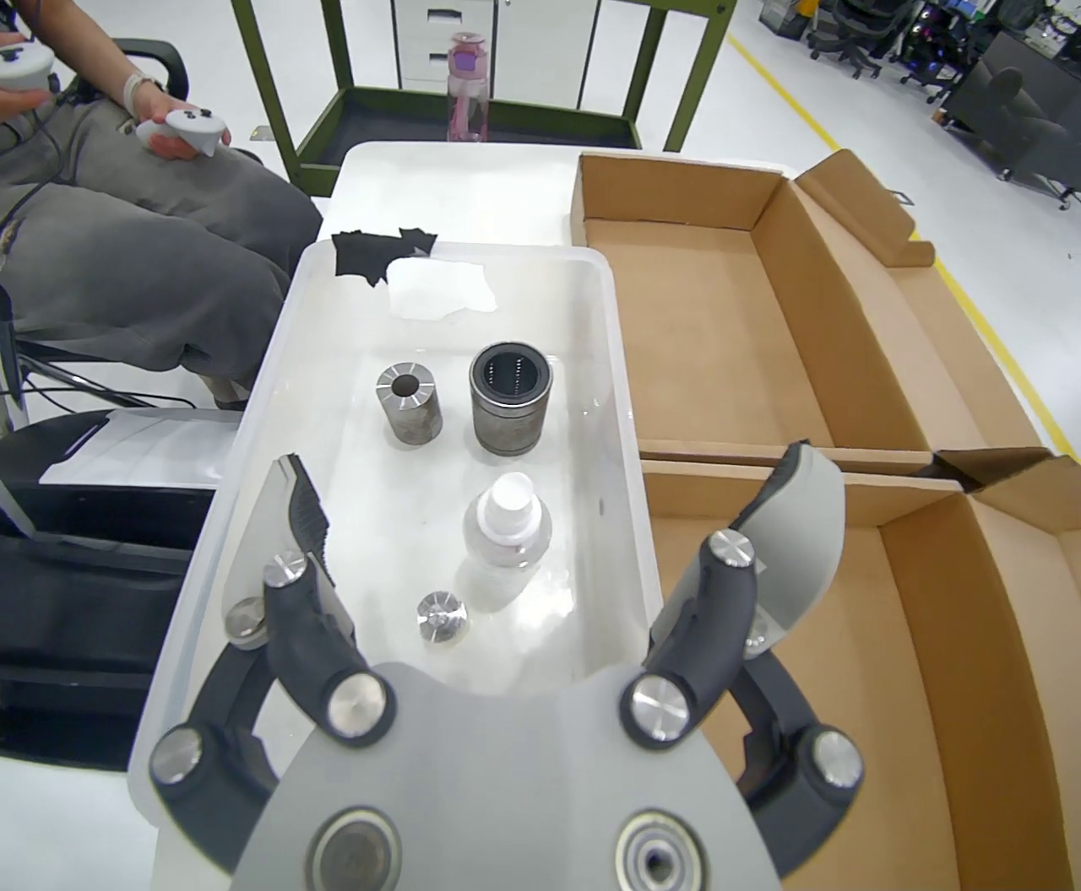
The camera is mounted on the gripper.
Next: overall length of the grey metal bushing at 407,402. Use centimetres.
Roughly 6.1 cm.
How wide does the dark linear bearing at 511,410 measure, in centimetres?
Roughly 4.6 cm.
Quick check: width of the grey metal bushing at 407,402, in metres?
Roughly 0.036 m.
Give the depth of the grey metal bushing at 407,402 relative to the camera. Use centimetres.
Roughly 25.9 cm.
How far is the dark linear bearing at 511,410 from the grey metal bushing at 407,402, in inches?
Roughly 2.8 in.
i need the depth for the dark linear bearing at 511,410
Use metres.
Roughly 0.240 m.
